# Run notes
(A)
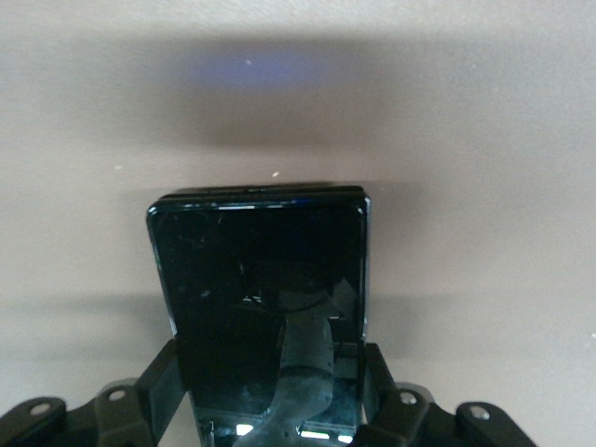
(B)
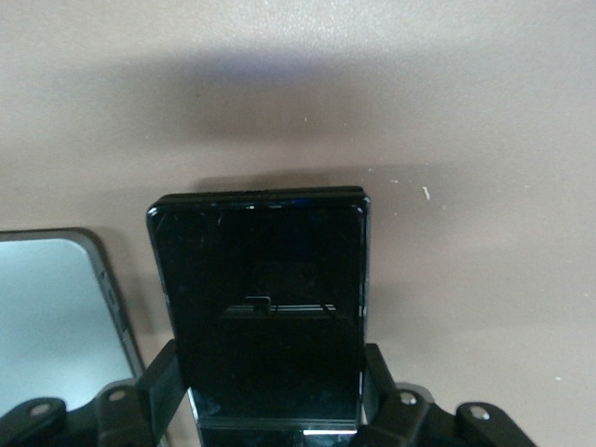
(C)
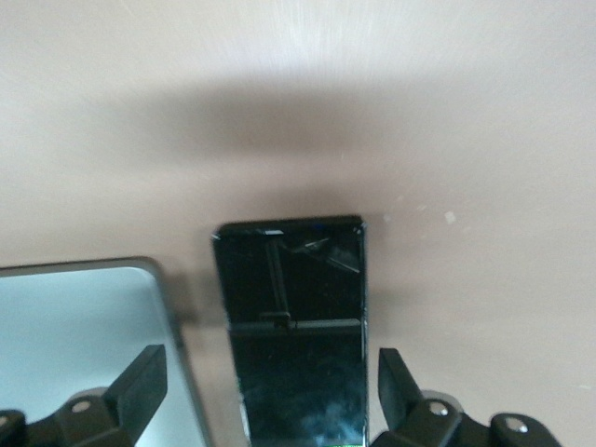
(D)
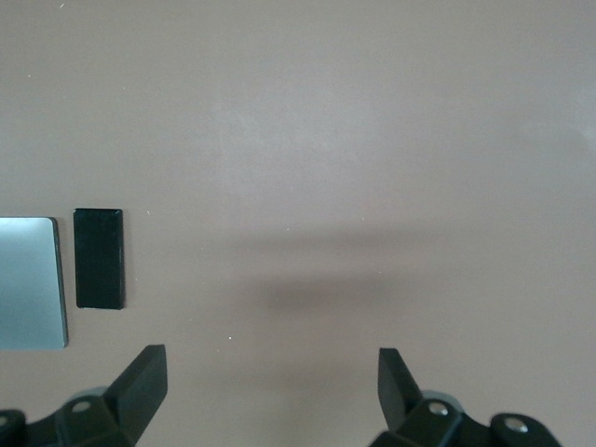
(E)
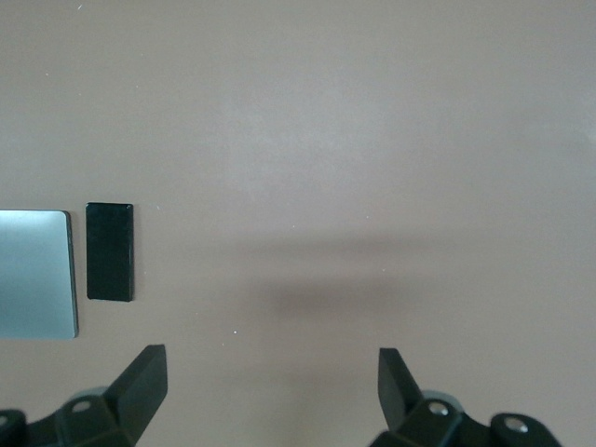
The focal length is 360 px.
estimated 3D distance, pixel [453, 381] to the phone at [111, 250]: 0.588 m
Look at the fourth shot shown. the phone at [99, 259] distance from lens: 0.548 m
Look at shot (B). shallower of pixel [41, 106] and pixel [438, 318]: pixel [41, 106]
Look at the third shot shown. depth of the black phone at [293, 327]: 0.180 m
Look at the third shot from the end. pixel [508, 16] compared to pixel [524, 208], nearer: pixel [508, 16]
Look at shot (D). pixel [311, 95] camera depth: 0.524 m
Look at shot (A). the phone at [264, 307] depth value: 0.126 m
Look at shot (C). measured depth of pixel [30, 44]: 0.147 m
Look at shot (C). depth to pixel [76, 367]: 0.196 m
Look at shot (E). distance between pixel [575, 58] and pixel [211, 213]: 0.585 m
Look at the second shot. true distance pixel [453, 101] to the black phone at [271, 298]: 0.098 m
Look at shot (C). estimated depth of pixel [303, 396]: 0.198 m
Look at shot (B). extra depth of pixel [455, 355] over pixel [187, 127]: 0.046 m
